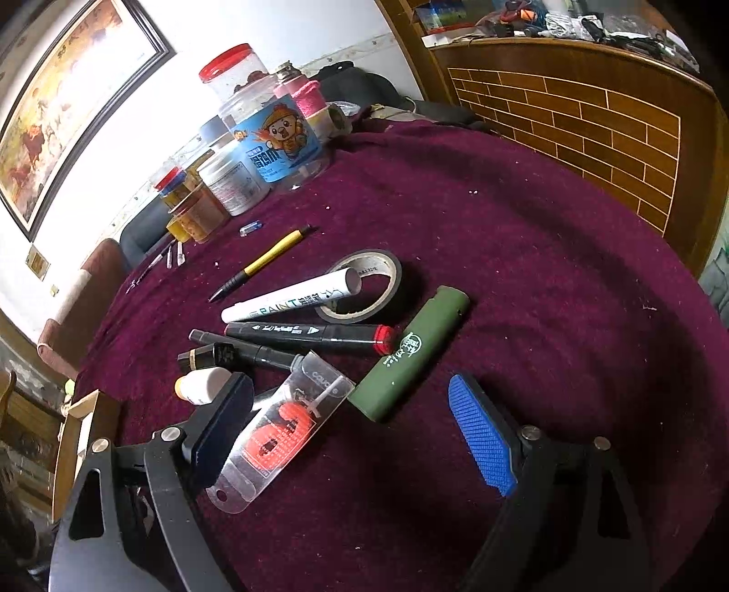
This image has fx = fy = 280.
How far does the spot at pixel (155, 112) lie from the point of view of this shot (mm)? -> Around 1048 mm
Find the distance between the spot at pixel (459, 240) and the camera. Use mm. -> Around 177 mm
From where the camera stands, is the spot at pixel (413, 306) or the spot at pixel (205, 224) closer? -> The spot at pixel (413, 306)
What's the depth of the spot at pixel (192, 283) in this frame (mm)? -> Around 336 mm
The spot at pixel (143, 272): less than 1000 mm from camera? -> Yep
What's the depth to the spot at pixel (229, 289) (mm)? -> Around 265 mm
How far from the spot at pixel (192, 283) is the spot at pixel (413, 306) (mm)? -> Around 305 mm
